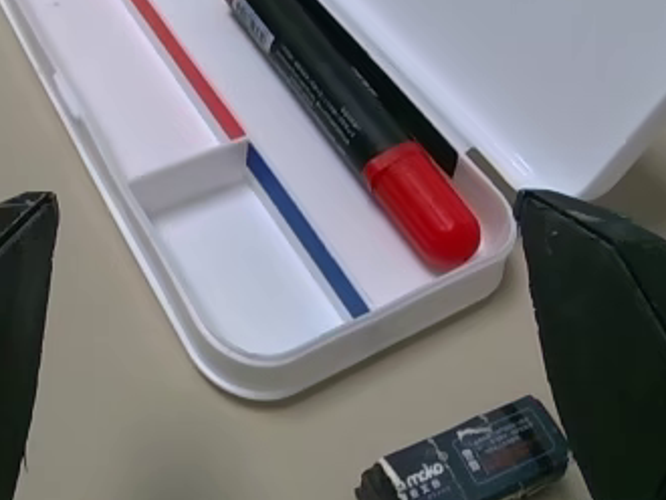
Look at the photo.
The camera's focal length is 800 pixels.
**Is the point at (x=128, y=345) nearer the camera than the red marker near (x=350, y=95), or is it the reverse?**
The point at (x=128, y=345).

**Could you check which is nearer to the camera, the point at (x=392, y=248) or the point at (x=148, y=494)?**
The point at (x=148, y=494).

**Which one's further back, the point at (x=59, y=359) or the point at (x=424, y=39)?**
The point at (x=424, y=39).

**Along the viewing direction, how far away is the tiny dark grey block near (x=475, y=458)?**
16.8 centimeters.

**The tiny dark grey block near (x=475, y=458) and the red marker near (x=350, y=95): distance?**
10.2 centimeters.

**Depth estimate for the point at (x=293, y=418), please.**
18.1 centimeters.

